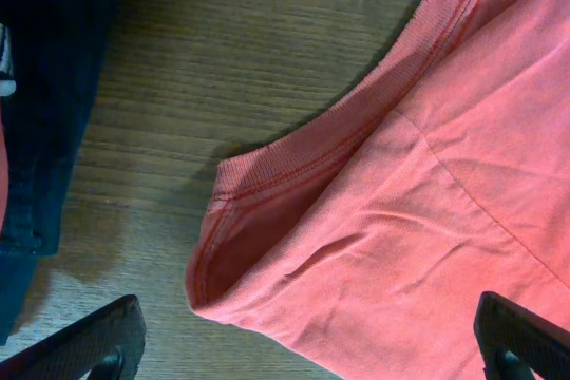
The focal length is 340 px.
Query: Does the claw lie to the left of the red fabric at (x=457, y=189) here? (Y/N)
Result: Y
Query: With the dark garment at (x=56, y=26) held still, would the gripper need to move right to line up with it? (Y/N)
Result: N
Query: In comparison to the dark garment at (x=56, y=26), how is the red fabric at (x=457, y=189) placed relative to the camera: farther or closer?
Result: farther
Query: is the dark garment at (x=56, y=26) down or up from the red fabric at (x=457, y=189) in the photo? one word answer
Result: up
